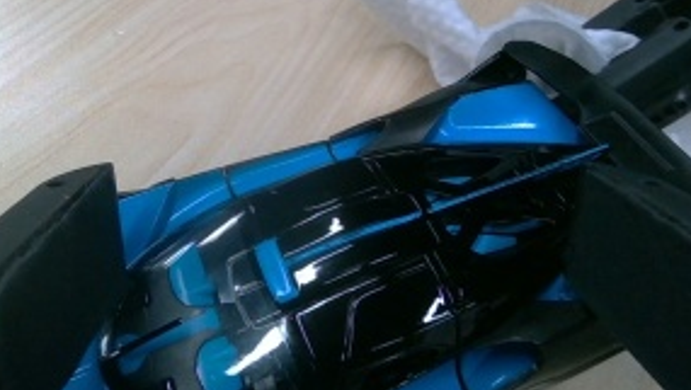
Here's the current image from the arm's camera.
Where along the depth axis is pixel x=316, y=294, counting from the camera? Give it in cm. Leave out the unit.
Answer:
8.8
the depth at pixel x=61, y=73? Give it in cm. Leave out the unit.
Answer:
15.3
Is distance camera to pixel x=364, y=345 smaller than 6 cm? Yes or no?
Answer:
no
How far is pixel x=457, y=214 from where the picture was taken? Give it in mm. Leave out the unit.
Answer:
101
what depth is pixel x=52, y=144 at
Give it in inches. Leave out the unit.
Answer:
5.5
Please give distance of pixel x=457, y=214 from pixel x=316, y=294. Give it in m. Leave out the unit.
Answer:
0.031
